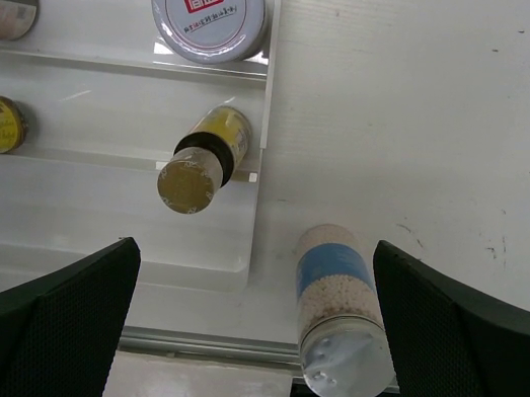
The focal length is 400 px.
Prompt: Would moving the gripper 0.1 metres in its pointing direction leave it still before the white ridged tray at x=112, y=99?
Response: yes

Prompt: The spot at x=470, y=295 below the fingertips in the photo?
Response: yes

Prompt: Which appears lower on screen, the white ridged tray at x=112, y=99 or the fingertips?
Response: the fingertips

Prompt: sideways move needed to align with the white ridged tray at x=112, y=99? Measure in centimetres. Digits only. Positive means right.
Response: -12.7

